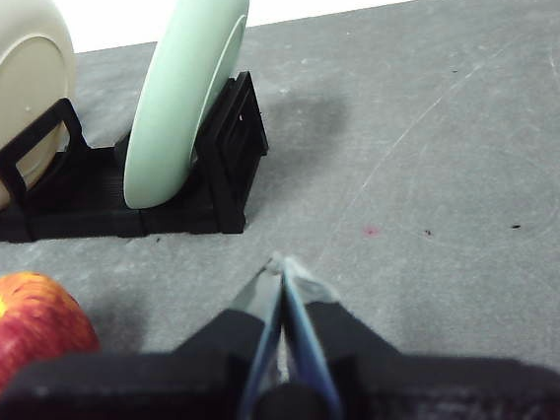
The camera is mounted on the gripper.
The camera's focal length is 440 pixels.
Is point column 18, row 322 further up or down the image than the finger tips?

In the image, point column 18, row 322 appears further down.

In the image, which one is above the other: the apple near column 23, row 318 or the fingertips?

The fingertips appear above the apple near column 23, row 318 in the image.

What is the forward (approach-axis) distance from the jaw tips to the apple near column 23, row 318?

Roughly 5.5 cm ahead of the tips.

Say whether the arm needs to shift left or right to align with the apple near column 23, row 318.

Left, as far as I can tell.

